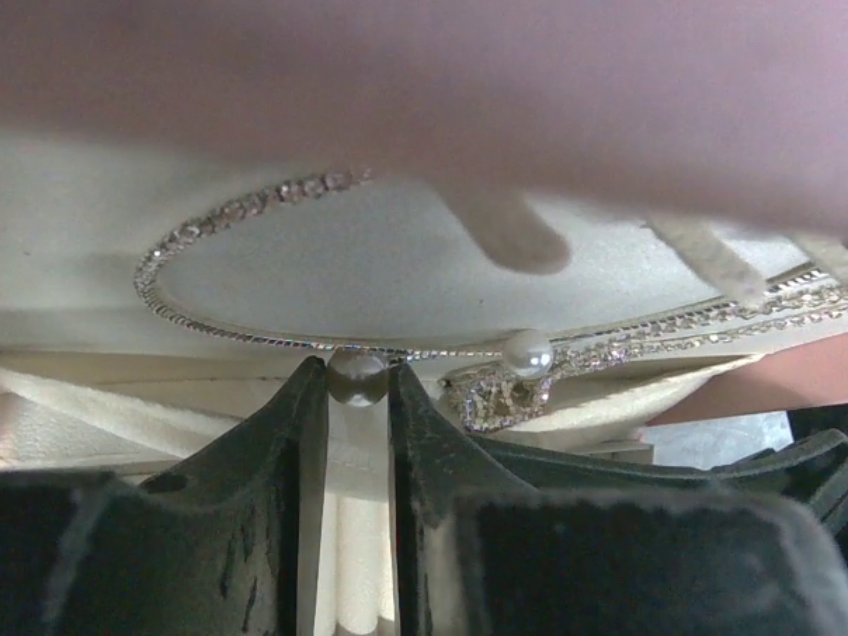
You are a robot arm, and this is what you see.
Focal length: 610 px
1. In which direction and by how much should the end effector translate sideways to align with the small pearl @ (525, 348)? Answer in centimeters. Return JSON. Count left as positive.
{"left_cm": -4.3}
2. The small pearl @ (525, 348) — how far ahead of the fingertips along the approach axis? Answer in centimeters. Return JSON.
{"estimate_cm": 1.2}
